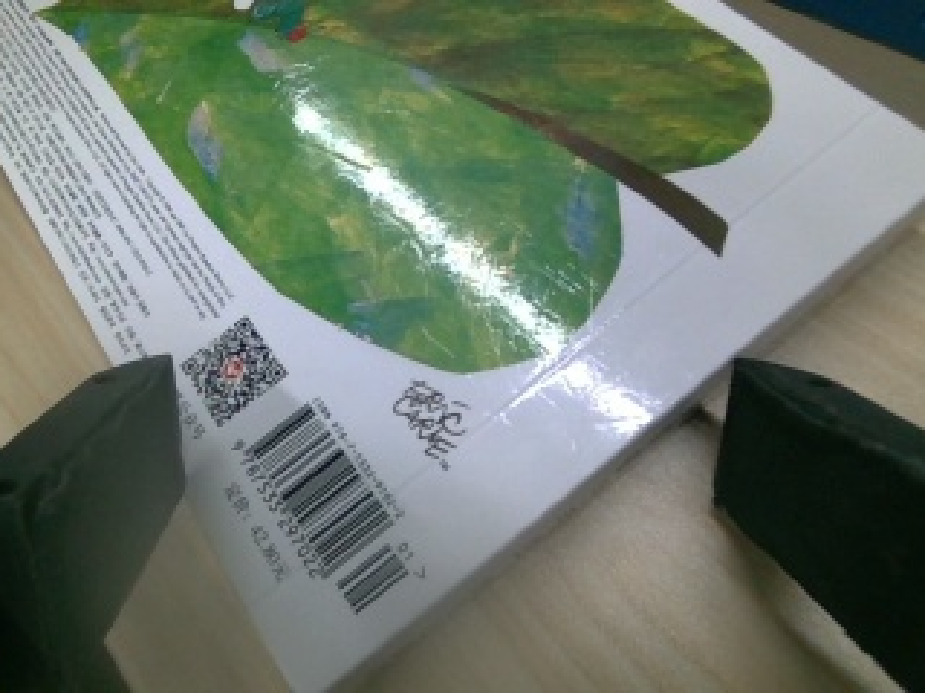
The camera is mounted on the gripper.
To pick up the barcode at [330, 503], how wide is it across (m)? 0.011 meters
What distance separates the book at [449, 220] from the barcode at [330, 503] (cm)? 4.9 centimeters
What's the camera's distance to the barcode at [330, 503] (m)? 0.089 meters
